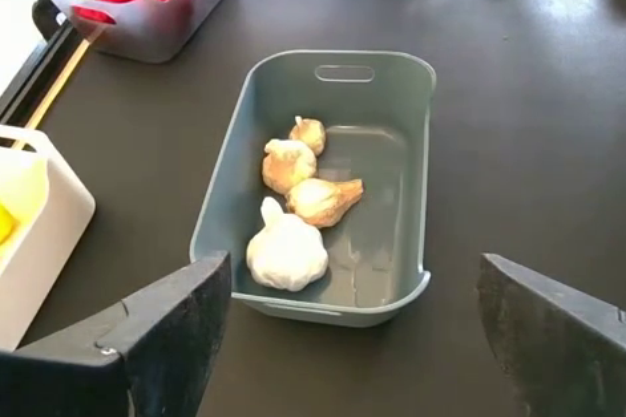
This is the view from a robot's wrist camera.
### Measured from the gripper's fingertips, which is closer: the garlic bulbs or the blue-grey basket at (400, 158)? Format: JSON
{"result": "garlic bulbs"}

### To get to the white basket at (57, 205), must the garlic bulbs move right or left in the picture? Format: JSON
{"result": "left"}

